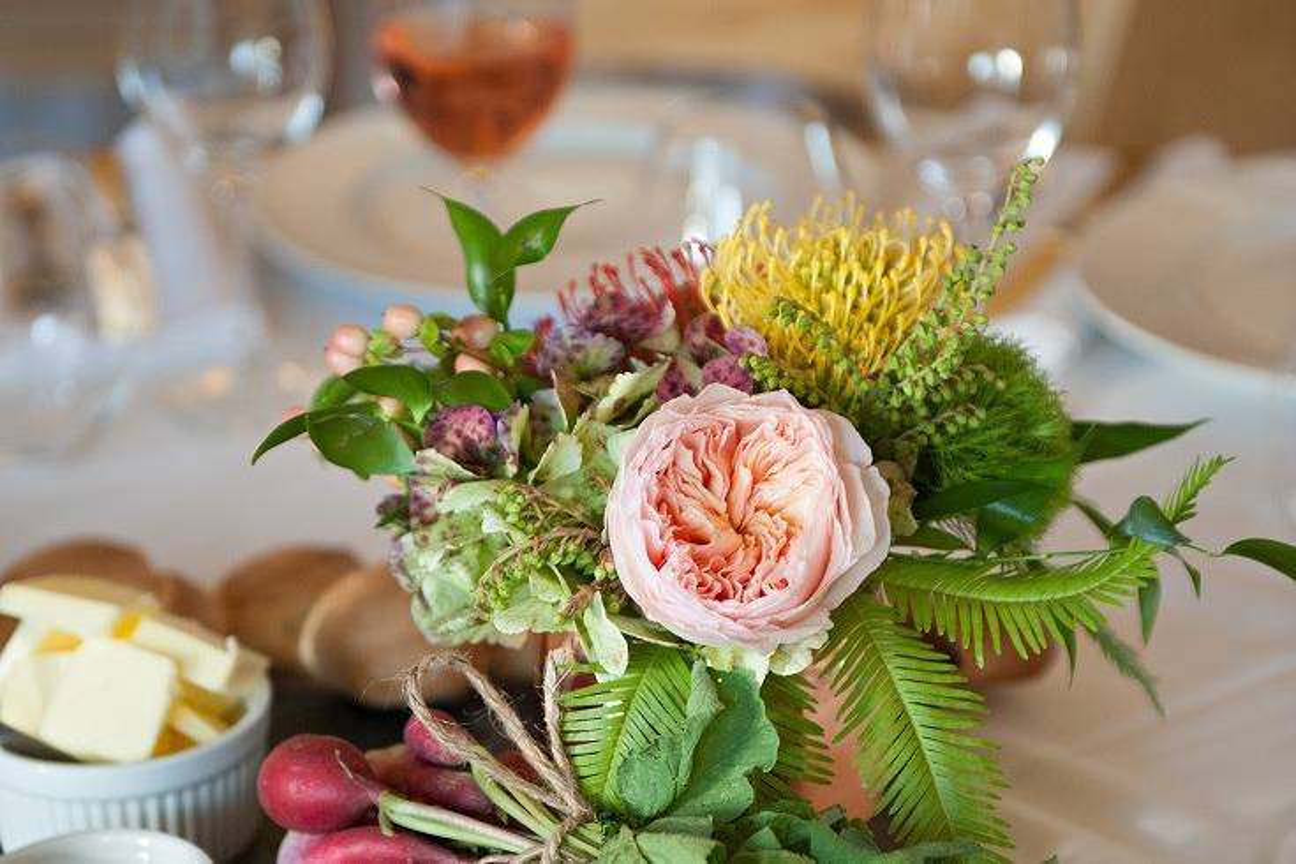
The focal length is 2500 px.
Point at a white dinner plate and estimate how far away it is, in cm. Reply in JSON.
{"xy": [572, 157], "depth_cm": 130.1}
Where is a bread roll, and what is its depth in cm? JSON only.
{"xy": [279, 596], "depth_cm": 85.4}
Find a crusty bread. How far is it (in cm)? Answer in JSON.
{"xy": [371, 640], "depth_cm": 81.6}
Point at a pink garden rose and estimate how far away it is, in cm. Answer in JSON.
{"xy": [744, 519], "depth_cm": 67.3}
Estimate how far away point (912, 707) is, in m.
0.687
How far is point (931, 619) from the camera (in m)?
0.696
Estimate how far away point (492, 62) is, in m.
1.125
